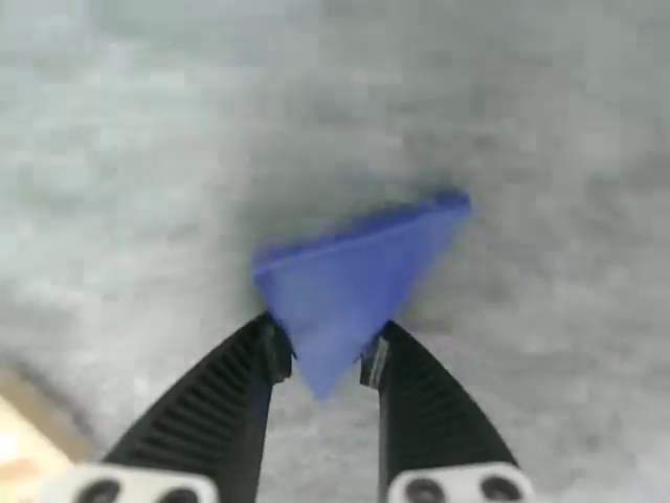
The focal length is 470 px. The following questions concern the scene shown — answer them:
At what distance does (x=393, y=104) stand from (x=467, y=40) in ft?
0.053

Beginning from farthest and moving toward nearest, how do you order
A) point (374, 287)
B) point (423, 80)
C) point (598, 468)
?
point (598, 468)
point (374, 287)
point (423, 80)

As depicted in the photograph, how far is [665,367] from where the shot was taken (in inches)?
4.55

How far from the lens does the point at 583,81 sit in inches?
3.28

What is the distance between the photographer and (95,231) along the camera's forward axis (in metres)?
0.107

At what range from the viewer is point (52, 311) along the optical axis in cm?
12.0

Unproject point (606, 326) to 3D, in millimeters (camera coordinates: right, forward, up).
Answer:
(64, 110, -19)

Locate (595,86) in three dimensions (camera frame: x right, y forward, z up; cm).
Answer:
(4.7, 8.4, 2.8)

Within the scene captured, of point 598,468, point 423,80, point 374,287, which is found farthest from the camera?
point 598,468

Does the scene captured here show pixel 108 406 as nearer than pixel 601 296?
No

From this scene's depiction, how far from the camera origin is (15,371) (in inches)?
4.96

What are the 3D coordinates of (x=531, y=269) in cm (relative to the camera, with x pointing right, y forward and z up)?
(4.4, 10.4, -0.5)

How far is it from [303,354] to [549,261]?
60 millimetres

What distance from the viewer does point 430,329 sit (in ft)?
0.375

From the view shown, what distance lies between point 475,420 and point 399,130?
56 millimetres

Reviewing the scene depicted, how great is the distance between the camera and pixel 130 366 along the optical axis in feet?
0.423

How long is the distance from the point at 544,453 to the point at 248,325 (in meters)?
0.091

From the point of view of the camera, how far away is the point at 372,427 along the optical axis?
0.439ft

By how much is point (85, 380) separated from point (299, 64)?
0.105 meters

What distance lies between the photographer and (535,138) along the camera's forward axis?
0.089m

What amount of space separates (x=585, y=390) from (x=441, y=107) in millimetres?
83

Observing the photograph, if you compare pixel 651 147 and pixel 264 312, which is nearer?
pixel 651 147

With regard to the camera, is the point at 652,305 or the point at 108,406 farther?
the point at 108,406
